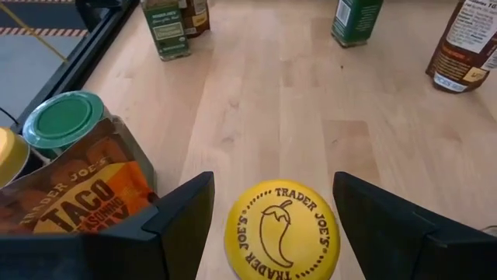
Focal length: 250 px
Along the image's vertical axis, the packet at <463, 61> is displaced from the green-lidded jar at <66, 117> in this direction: up.
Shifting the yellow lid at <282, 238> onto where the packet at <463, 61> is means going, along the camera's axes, 22.0 cm to the right, 12.7 cm up and 17.2 cm forward.
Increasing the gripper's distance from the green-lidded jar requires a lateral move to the right.
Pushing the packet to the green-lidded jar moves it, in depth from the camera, closer
